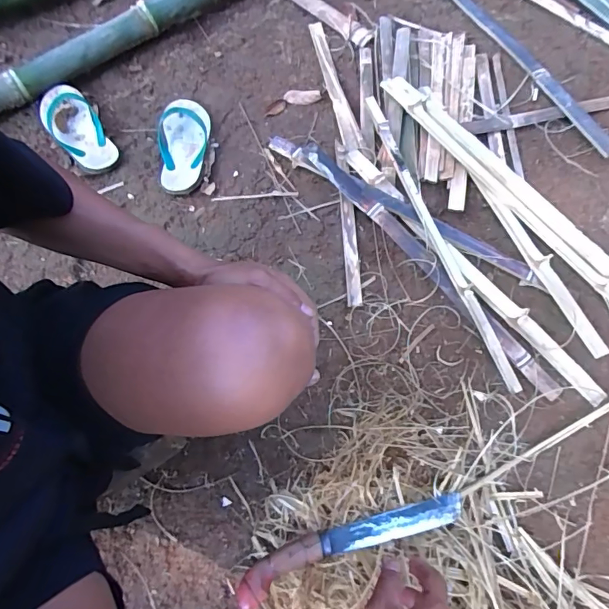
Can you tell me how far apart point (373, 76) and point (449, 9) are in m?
0.326

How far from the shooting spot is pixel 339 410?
2.369 feet

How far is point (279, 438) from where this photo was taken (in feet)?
2.320

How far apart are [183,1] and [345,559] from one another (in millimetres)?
1176

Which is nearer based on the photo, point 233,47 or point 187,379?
point 187,379

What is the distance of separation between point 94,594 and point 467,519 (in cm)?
51.1

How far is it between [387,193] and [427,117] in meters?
0.191

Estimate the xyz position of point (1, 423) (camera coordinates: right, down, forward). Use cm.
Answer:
(-18.9, 7.5, 27.9)

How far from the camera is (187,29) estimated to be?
3.566 feet

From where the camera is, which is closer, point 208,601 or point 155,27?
point 208,601

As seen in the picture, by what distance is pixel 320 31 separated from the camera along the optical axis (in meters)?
1.075

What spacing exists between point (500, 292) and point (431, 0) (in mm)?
817

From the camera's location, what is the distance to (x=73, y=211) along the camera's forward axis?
15.94 inches

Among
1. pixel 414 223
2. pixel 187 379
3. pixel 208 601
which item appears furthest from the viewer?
pixel 414 223

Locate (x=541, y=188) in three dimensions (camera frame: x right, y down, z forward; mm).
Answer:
(474, -233, 894)

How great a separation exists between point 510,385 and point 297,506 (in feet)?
1.292

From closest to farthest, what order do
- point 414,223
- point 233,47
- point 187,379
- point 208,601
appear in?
point 187,379
point 208,601
point 414,223
point 233,47

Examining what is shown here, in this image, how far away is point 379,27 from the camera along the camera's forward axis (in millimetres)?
1049

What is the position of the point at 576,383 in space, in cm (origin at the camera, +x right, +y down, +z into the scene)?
(46.0, 13.5, 75.6)

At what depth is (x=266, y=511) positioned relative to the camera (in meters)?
0.680

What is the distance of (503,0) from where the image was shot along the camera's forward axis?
1.129 m

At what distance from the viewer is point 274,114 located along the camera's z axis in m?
0.990

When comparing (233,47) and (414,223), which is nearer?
(414,223)
